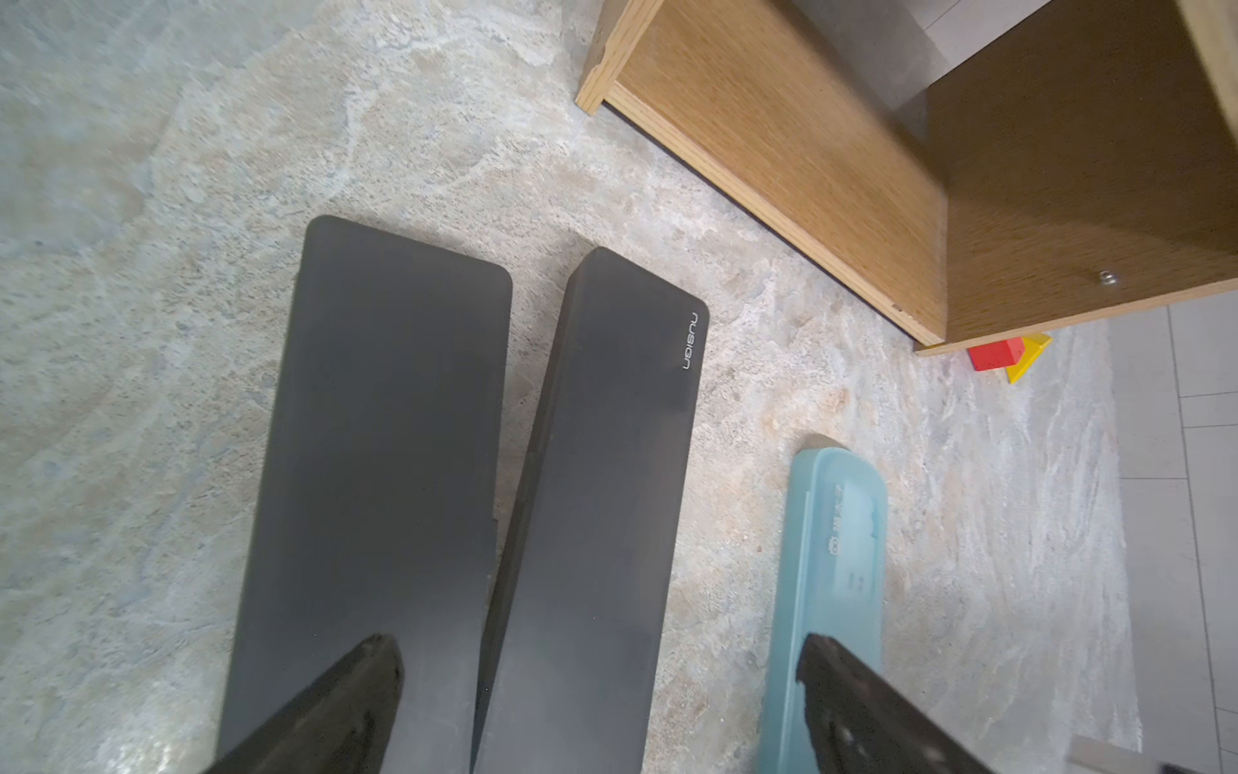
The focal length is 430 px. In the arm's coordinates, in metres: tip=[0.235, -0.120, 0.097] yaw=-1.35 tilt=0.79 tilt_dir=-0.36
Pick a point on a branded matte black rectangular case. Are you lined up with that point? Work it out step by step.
Branded matte black rectangular case: pixel (371, 549)
Spot straight below the gripper: (509, 585)
Offset right in the image: about -0.045 m
Offset up in the image: about 0.015 m
Image right, in the arm's axes = (cos(yaw), sin(yaw)) = (cos(-1.35), sin(-1.35)) = (0.219, -0.976)
Image up, in the arm's axes = (-sin(yaw), cos(yaw)) = (0.976, 0.219)
Move = offset right * image right + offset up * image up = -0.045 * (0.219, -0.976) + 0.015 * (0.976, 0.219) = (0.005, 0.047) m
New position = tip + move = (0.235, -0.120) + (0.005, 0.047) = (0.240, -0.073) m
Length of the move = sqrt(0.005^2 + 0.047^2) = 0.047 m
Lined up (within 0.02 m)? 0.047 >= 0.02, so no
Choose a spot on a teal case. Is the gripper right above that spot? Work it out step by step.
Teal case: pixel (832, 565)
Spot straight below the gripper: (509, 585)
Offset right in the image: about 0.186 m
Offset up in the image: about -0.011 m, ignoring height (the point only appears above the landing spot because of the viewpoint)
Image right, in the arm's axes = (cos(yaw), sin(yaw)) = (cos(-1.35), sin(-1.35)) = (0.219, -0.976)
Image up, in the arm's axes = (-sin(yaw), cos(yaw)) = (0.976, 0.219)
Move = offset right * image right + offset up * image up = 0.186 * (0.219, -0.976) + (-0.011) * (0.976, 0.219) = (0.030, -0.184) m
New position = tip + move = (0.235, -0.120) + (0.030, -0.184) = (0.265, -0.304) m
Length of the move = sqrt(0.030^2 + (-0.184)^2) = 0.186 m
Lined up (within 0.02 m)? 0.186 >= 0.02, so no
